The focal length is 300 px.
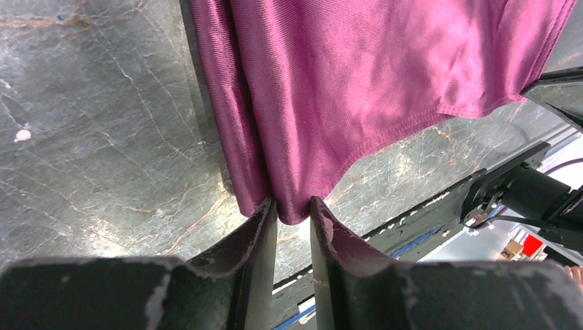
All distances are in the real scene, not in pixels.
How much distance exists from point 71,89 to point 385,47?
0.145 metres

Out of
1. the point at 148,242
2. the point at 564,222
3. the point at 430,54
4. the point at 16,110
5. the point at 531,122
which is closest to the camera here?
the point at 16,110

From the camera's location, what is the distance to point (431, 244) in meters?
0.386

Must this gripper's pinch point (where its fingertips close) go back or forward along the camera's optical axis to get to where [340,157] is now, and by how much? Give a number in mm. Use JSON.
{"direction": "forward", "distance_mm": 33}

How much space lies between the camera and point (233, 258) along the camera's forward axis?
7.5 centimetres

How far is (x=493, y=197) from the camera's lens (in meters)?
0.387

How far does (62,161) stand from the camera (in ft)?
0.340

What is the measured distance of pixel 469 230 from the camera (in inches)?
18.35

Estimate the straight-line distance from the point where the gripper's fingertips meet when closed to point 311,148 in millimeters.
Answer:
31

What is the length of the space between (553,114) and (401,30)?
38.1 cm

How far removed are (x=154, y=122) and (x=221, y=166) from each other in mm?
38

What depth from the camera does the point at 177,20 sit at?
0.101 meters

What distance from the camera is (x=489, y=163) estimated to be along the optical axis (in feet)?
1.191

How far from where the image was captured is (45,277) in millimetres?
32

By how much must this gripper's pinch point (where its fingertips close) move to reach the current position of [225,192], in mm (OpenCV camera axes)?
(-34, -5, 4)

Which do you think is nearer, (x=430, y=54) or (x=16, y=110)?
(x=16, y=110)

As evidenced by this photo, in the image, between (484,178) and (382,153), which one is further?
(484,178)

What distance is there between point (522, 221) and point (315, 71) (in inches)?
15.76

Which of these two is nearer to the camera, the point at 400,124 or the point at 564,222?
the point at 400,124

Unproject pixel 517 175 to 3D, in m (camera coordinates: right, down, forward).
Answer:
(0.297, 0.013, 0.394)

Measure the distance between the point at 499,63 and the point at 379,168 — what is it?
12.2 cm

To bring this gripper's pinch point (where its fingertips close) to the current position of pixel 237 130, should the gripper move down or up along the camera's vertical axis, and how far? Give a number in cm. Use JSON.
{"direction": "up", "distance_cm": 3.4}

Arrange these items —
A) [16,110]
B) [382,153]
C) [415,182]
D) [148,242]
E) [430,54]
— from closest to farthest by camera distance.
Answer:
[16,110], [148,242], [430,54], [382,153], [415,182]

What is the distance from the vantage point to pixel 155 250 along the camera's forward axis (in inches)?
5.80

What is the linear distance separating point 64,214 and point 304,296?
0.679 feet

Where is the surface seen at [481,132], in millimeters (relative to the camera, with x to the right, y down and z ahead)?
(188, -34, 299)

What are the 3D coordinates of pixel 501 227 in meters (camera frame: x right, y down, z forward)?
(0.424, 0.128, 0.607)
